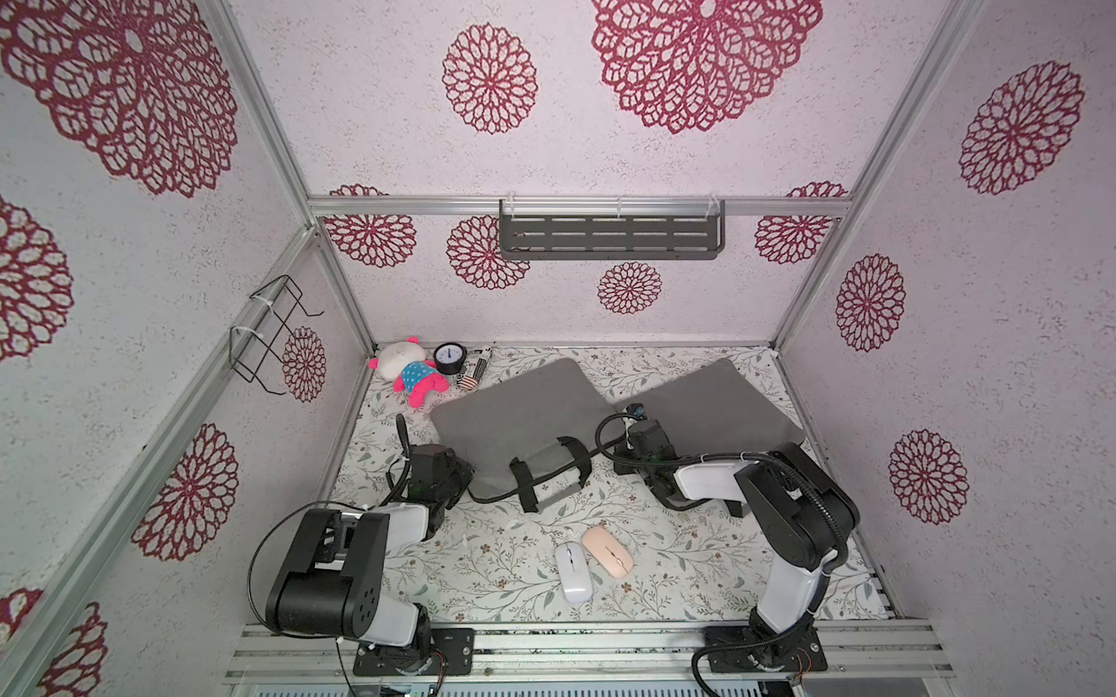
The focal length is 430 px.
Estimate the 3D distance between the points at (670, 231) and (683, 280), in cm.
20.8
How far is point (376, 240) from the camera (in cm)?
102.5
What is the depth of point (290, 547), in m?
0.47
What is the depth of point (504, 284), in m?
1.13
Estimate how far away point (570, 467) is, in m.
0.97
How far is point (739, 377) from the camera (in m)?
1.15
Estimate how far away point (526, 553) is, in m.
0.87
